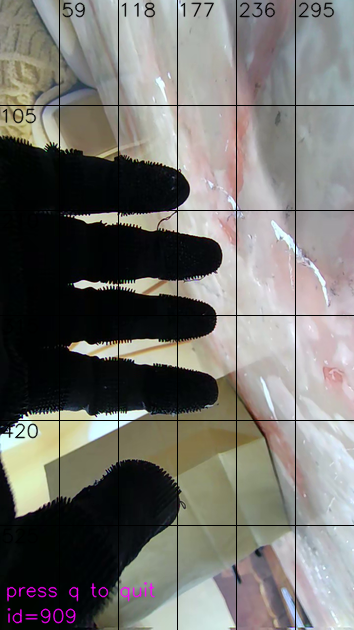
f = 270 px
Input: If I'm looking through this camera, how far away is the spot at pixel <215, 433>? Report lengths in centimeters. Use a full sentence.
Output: Measured from the camera, the spot at pixel <215, 433> is 31 centimeters away.
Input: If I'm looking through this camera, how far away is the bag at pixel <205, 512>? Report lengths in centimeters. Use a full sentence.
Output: The depth of the bag at pixel <205, 512> is 31 centimeters.
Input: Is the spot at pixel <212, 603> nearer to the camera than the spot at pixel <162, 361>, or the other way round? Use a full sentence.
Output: For the spot at pixel <162, 361> versus the spot at pixel <212, 603>, closer to the camera is the spot at pixel <162, 361>.
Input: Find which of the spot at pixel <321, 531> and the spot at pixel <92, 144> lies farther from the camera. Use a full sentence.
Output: Checking the spot at pixel <321, 531> against the spot at pixel <92, 144>, the farther from the camera turns out to be the spot at pixel <92, 144>.
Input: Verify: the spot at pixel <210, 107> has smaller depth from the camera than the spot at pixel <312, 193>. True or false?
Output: false
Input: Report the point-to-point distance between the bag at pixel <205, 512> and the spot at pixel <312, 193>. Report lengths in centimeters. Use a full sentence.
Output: Going straight from the bag at pixel <205, 512> to the spot at pixel <312, 193> covers 35 centimeters.
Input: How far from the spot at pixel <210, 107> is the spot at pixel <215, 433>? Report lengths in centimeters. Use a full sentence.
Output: The distance of the spot at pixel <215, 433> from the spot at pixel <210, 107> is about 30 centimeters.
